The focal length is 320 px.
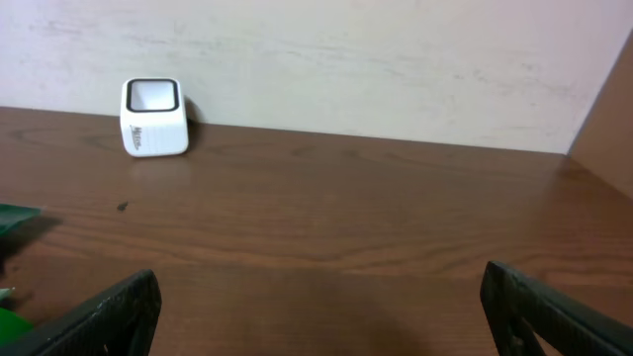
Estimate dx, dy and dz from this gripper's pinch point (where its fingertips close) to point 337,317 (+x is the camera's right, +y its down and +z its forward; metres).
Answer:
(0.021, 0.085, 0.176)

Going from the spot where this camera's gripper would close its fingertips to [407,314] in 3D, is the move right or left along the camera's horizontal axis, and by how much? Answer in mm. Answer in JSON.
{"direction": "right", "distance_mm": 83}

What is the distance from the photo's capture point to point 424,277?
1.047 ft

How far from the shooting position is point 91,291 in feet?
0.889

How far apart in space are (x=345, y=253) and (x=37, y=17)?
1.977 feet

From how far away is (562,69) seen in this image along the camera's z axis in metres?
0.546

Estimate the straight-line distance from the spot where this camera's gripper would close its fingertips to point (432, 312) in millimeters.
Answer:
234

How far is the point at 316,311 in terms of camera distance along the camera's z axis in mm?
274

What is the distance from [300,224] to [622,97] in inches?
22.84

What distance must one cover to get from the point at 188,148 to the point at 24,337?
0.475 m

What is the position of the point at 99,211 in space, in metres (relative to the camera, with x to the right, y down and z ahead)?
(-0.242, 0.039, 0.360)

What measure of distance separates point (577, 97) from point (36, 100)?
97.4 cm

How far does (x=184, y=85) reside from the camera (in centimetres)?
56.1

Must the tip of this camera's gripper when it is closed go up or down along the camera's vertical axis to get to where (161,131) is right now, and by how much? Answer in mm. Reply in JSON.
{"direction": "up", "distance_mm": 100}

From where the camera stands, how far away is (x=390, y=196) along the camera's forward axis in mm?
442

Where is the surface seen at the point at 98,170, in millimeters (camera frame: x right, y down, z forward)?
(-291, -8, 430)

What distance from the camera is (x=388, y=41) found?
1.716 ft

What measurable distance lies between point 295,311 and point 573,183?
0.530 metres

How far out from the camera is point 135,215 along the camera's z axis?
361 mm

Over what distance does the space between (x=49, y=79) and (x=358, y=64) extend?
1.761 feet

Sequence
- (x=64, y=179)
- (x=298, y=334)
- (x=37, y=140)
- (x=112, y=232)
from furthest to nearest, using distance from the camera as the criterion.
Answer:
(x=37, y=140) → (x=64, y=179) → (x=112, y=232) → (x=298, y=334)

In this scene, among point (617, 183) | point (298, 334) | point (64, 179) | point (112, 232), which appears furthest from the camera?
point (617, 183)

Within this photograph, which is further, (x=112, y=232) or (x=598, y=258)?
(x=598, y=258)

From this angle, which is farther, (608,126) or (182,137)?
(608,126)

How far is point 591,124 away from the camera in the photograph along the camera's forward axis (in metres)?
0.579

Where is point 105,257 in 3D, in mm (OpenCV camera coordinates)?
(-198, 77, 303)

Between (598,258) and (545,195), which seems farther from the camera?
(545,195)
